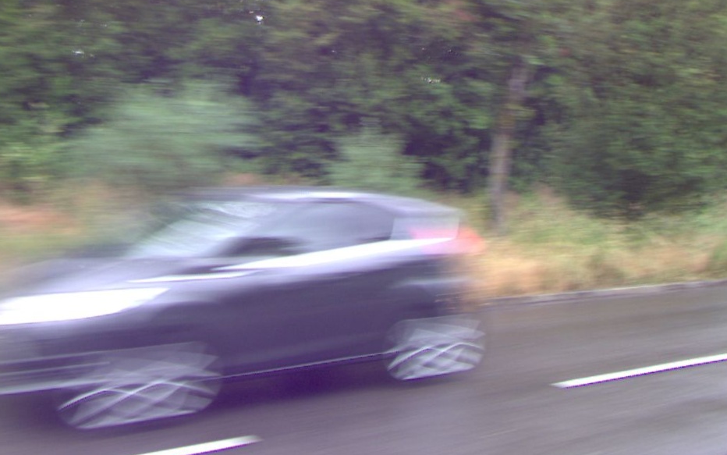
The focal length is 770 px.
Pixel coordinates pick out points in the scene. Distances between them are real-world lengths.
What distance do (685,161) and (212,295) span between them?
11.5 m

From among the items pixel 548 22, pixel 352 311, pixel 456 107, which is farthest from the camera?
pixel 456 107

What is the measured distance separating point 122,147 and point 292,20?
8.60m

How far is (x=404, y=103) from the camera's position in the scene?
19667 millimetres

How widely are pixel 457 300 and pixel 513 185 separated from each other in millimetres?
17963

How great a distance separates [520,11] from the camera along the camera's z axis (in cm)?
1210

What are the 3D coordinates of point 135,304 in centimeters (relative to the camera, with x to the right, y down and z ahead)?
(-149, 49, 487)

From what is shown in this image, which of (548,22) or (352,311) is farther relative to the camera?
(548,22)

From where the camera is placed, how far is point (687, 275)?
1354 cm

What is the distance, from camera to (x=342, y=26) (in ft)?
59.2

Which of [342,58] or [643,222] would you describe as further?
[342,58]

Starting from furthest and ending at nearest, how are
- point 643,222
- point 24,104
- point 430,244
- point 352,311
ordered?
point 24,104 → point 643,222 → point 430,244 → point 352,311

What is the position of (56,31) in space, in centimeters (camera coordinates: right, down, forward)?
(-709, -435, 1678)

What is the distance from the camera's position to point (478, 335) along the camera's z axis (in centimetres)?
651

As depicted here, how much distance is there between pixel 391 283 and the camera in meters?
5.84

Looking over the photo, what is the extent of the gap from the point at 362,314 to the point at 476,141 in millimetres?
17304

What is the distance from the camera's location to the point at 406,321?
596 cm

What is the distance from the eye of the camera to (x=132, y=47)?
60.5 feet

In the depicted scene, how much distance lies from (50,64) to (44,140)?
9.17ft

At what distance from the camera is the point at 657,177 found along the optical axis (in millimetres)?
14268

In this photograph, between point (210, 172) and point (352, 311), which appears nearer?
point (352, 311)

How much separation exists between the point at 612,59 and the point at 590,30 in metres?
0.72

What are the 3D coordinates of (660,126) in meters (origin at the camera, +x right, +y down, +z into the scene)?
(4.94, -1.68, 13.99)
